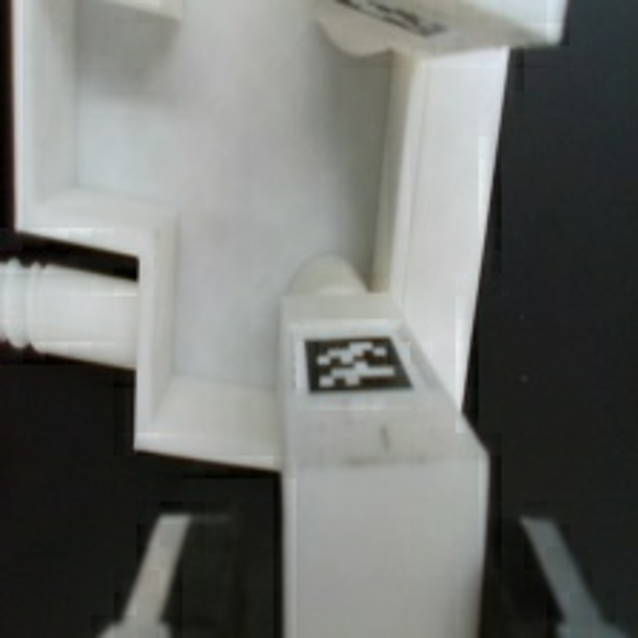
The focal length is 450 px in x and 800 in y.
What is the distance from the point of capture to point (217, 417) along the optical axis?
0.135 meters

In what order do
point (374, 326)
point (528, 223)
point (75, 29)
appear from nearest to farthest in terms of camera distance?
point (374, 326) < point (75, 29) < point (528, 223)

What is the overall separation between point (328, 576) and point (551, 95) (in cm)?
12.5

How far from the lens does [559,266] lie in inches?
6.17

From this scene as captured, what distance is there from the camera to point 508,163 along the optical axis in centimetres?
15.0

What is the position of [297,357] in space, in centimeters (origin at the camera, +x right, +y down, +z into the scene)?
(-0.6, 0.5, 9.6)

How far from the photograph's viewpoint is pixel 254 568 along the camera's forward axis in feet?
0.544

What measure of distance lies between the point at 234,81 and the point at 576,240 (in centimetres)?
11.9

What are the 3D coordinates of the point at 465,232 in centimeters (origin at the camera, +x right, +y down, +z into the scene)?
(3.8, -1.2, 12.2)

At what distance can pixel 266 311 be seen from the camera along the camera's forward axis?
0.149 meters

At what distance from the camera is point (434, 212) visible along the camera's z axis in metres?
0.121

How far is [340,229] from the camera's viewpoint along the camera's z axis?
147 millimetres

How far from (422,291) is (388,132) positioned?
0.033 meters

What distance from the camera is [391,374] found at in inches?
3.40

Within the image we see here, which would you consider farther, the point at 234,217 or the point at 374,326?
the point at 234,217

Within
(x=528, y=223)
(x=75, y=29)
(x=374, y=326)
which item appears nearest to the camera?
(x=374, y=326)

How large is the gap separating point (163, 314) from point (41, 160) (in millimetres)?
38

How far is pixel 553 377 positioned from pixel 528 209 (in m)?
0.037

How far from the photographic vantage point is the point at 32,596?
0.528 ft

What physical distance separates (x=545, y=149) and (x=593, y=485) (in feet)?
0.249

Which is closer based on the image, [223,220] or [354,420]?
[354,420]

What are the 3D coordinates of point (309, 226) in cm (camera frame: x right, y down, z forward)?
(-0.5, -1.6, 14.6)
